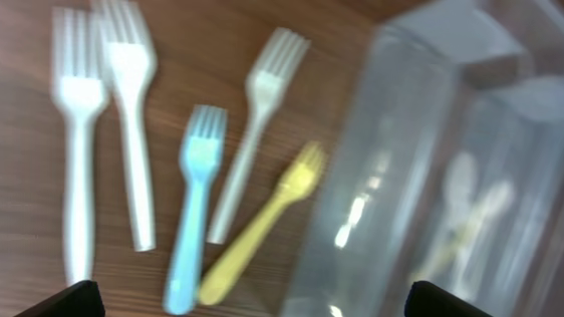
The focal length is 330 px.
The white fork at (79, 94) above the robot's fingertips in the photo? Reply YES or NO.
YES.

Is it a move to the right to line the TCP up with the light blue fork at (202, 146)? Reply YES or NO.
NO

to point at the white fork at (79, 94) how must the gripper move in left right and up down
Jog 110 millimeters to the left and 32 millimeters up.

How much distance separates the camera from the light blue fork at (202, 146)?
The depth is 234 millimeters.

